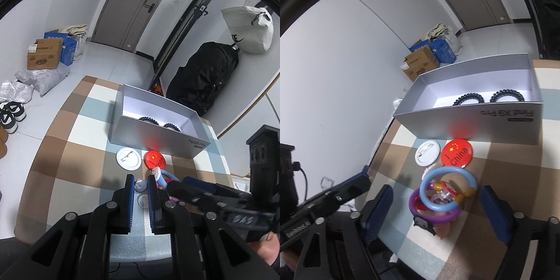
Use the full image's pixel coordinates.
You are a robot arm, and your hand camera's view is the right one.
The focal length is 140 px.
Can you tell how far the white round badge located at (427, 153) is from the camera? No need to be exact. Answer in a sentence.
In camera coordinates, the white round badge located at (427, 153) has a depth of 8in.

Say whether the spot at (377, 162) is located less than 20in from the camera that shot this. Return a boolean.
True

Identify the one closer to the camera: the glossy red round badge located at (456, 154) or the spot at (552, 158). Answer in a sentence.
Looking at the glossy red round badge located at (456, 154) and the spot at (552, 158), the camera sits closer to the spot at (552, 158).

